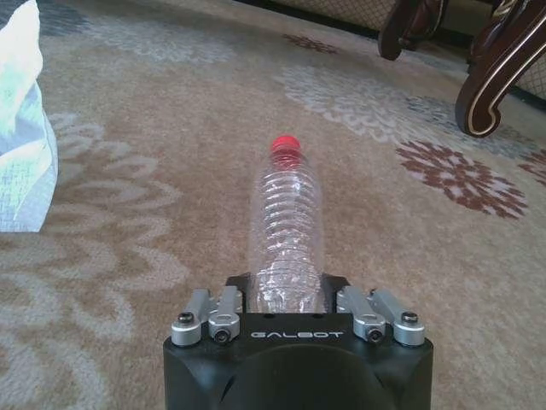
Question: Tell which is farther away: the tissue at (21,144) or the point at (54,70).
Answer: Comparing how far the tissue at (21,144) and the point at (54,70) are from the camera, the farther is the point at (54,70).

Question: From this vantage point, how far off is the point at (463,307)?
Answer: The distance from the camera to the point at (463,307) is 29.7 cm.

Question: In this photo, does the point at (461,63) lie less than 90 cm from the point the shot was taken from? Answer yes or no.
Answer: no

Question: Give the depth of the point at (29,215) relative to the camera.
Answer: Along the camera's viewing axis, the point at (29,215) is 20.7 cm out.

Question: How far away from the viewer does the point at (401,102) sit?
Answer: The estimated depth of the point at (401,102) from the camera is 80.3 cm.

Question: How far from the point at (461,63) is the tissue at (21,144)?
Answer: The distance separating the tissue at (21,144) and the point at (461,63) is roughly 201.8 cm.

